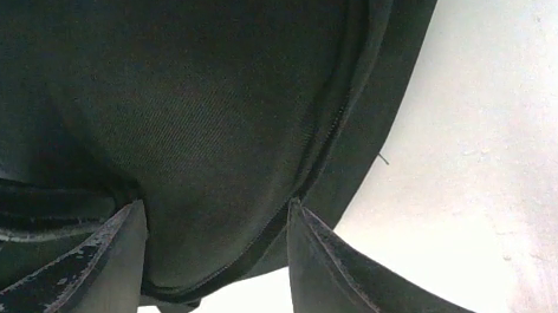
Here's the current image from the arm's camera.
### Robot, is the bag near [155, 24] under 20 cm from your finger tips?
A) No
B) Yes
B

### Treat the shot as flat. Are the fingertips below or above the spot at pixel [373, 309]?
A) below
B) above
B

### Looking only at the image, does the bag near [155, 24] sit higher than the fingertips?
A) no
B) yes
B

